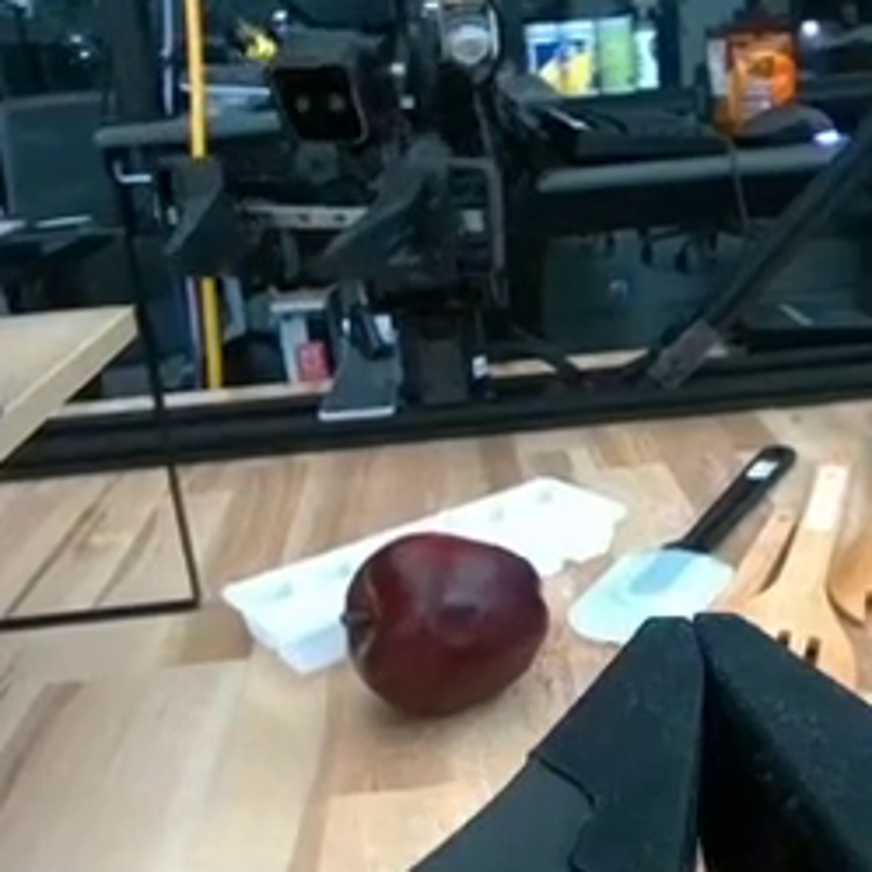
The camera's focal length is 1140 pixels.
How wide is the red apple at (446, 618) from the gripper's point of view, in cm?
7.7 cm
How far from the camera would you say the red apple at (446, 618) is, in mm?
427 mm
